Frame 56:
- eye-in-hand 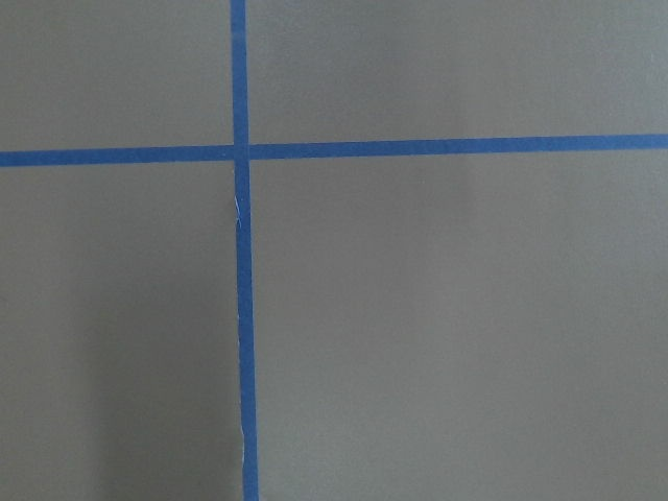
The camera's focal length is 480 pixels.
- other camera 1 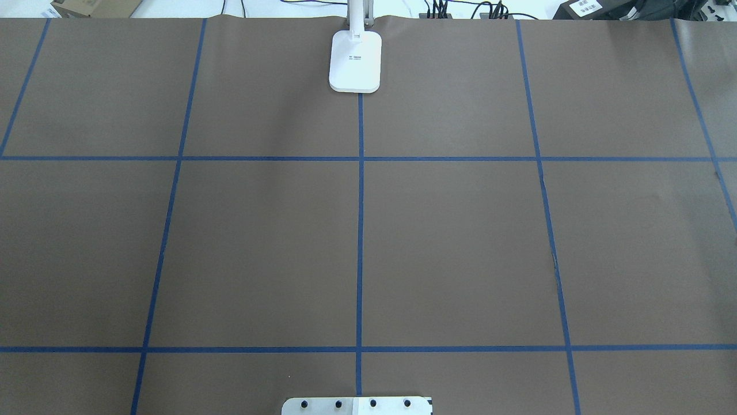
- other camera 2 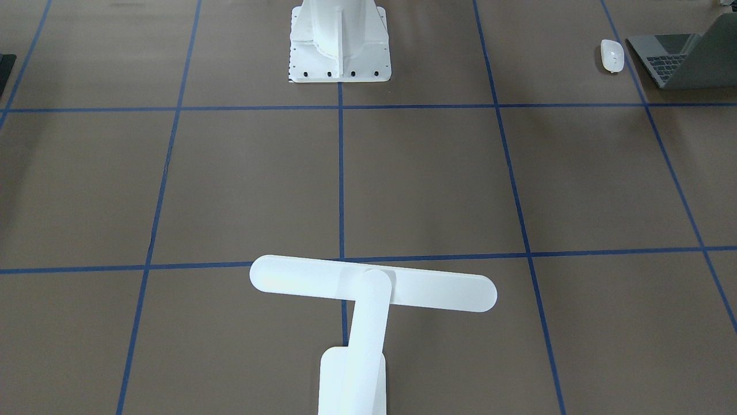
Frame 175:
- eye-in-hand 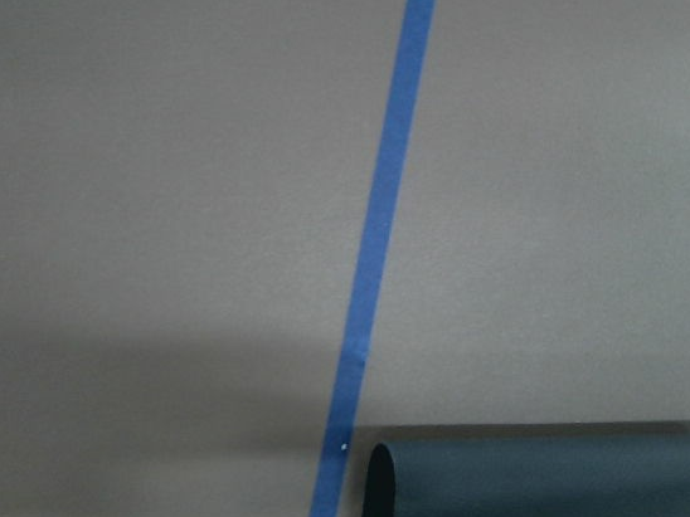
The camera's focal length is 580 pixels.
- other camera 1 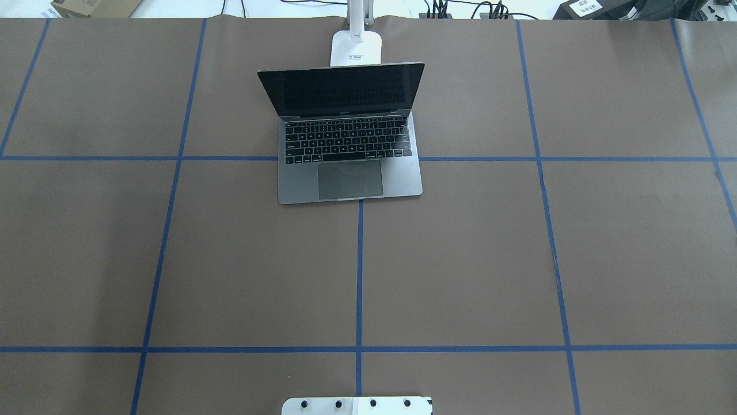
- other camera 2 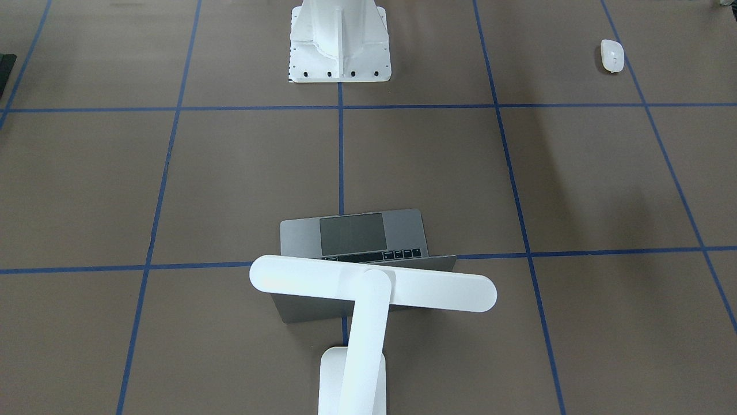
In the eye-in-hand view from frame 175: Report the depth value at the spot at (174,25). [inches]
roughly 7.0 inches

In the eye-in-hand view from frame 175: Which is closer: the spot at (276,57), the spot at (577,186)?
the spot at (276,57)

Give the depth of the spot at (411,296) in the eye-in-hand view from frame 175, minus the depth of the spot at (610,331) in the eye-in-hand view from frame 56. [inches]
-4.4 inches

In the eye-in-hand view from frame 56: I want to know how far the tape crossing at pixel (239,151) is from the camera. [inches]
roughly 12.6 inches

